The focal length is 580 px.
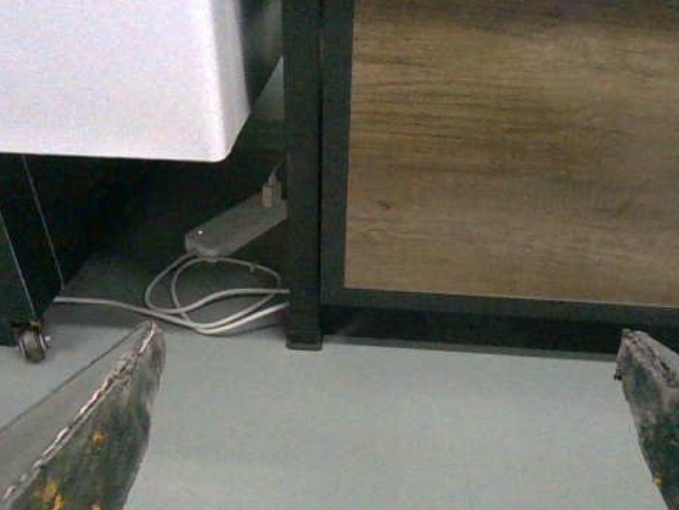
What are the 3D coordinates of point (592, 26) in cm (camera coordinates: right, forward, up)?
(25.6, 56.6, 23.2)

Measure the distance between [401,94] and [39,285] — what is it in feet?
1.916

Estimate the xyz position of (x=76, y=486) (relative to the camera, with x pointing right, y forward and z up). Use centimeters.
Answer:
(-3.4, 7.5, -3.0)

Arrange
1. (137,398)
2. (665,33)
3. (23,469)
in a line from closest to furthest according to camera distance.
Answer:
1. (23,469)
2. (137,398)
3. (665,33)

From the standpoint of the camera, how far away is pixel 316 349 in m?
0.839

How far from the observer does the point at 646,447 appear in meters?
0.093

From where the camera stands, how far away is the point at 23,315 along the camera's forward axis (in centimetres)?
82.1

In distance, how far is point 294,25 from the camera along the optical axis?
590 mm

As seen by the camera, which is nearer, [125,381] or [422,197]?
[125,381]

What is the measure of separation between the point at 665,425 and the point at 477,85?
22.44 inches

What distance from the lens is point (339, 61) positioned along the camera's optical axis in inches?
23.86

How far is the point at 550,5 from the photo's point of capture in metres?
0.558

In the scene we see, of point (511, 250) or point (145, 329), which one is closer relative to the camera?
point (145, 329)

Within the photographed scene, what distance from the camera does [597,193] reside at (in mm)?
671

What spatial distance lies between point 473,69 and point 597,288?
342 millimetres

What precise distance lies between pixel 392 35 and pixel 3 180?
1.722 feet

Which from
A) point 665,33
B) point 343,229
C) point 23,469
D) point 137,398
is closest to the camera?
point 23,469

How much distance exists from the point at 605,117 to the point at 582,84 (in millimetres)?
48

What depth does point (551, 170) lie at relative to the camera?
2.160 feet

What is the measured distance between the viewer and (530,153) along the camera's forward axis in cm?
64.8

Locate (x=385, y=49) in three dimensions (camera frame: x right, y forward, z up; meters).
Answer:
(0.049, 0.597, 0.218)

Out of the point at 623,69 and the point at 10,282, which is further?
the point at 10,282

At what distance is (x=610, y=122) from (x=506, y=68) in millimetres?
135
